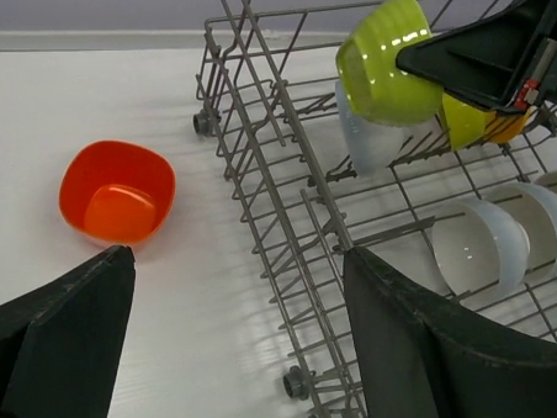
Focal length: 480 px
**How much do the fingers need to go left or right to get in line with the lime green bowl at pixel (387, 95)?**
10.5 centimeters to the right

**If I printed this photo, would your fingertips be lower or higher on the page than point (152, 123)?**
lower

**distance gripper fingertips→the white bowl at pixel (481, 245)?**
approximately 44.5 centimeters

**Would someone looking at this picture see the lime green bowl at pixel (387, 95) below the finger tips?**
no

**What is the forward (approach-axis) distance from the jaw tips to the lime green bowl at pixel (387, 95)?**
approximately 21.3 centimeters

